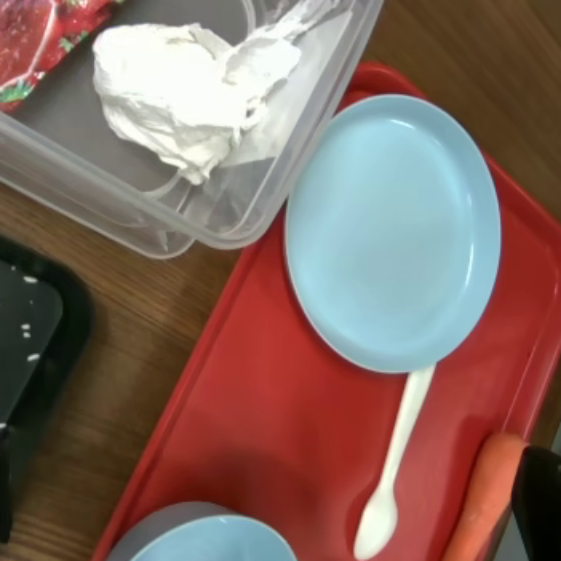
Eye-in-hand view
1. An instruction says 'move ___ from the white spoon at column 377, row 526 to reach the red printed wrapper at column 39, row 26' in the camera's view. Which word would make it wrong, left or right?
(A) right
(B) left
(A)
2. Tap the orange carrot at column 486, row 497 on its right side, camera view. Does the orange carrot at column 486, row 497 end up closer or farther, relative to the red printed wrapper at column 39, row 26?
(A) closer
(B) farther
(A)
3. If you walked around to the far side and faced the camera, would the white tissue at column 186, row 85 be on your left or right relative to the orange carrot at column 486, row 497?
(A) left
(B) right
(B)
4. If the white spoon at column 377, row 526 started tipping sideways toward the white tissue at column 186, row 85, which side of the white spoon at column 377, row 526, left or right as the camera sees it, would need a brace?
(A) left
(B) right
(A)
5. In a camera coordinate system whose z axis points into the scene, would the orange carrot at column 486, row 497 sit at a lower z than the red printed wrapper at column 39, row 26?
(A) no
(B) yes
(A)
